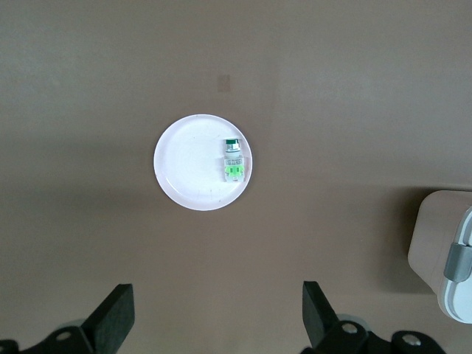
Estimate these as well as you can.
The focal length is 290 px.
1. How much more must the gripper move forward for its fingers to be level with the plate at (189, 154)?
Roughly 15.4 in ahead of the tips.
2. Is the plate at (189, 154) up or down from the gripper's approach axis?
It's up.
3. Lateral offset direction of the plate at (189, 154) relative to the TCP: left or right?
Pretty sure it's left.
